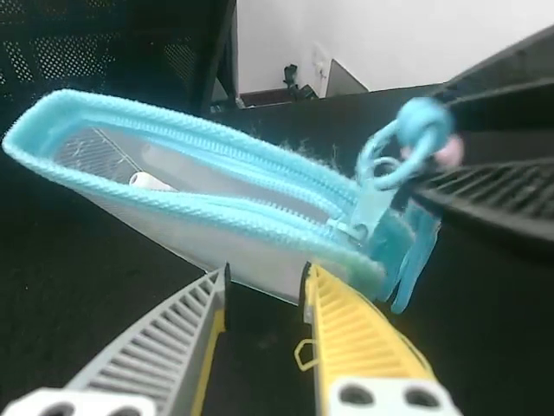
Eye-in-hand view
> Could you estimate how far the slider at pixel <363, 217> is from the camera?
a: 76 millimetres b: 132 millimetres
b: 132 millimetres
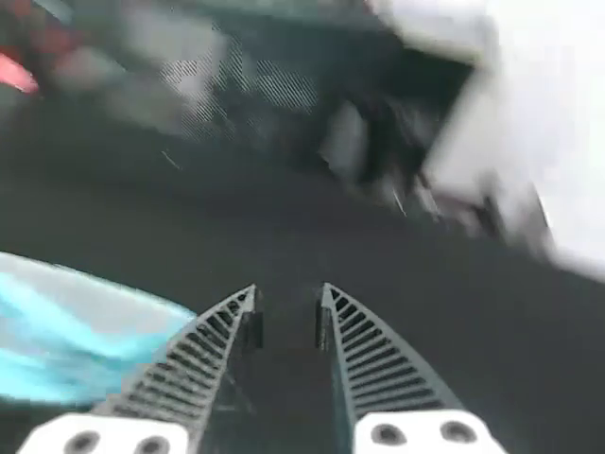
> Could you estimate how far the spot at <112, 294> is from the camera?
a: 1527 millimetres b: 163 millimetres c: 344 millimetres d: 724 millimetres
c: 344 millimetres
